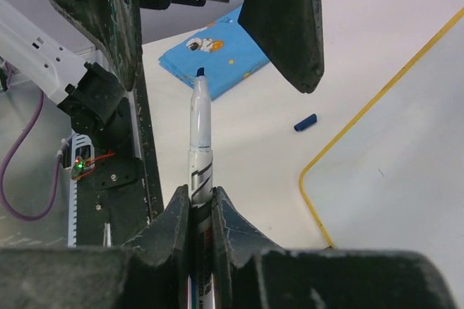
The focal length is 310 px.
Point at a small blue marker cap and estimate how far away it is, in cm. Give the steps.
Pixel: (305, 124)
Endpoints: (295, 130), (316, 116)
Apparent size = sqrt((316 - 295)^2 + (130 - 116)^2) = 25 px
Actual size: about 4.3 cm
Depth = focal length * actual size / apparent size = 310 * 4.3 / 25 = 53.3 cm
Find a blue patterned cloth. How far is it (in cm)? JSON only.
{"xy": [220, 49], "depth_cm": 63.1}
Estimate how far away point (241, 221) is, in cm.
10.0
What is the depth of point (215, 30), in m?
0.671
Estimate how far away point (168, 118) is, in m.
0.566
